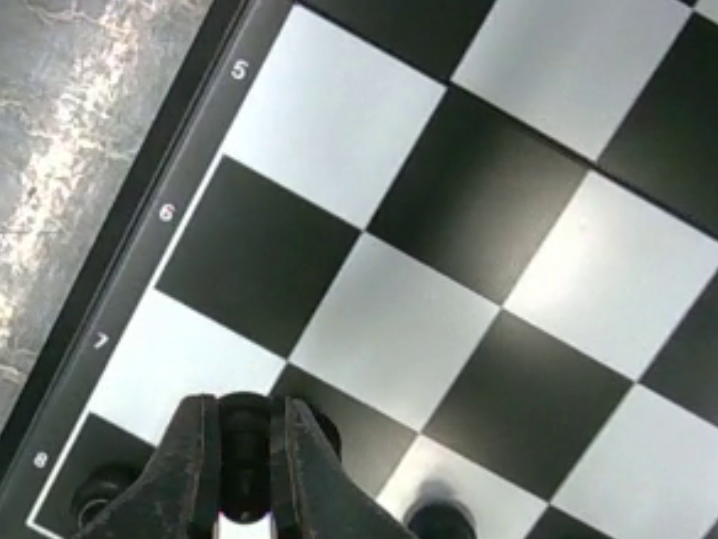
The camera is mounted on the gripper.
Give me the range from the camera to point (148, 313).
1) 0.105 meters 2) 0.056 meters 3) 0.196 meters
3
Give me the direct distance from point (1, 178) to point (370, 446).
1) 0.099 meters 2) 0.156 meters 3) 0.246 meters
1
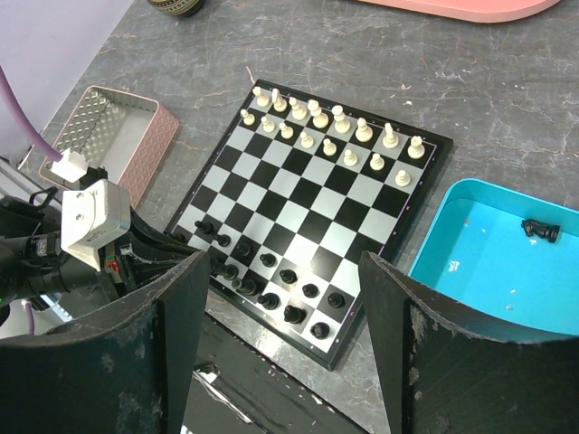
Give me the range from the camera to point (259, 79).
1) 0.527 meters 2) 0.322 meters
1
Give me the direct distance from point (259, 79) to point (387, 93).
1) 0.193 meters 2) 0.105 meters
1
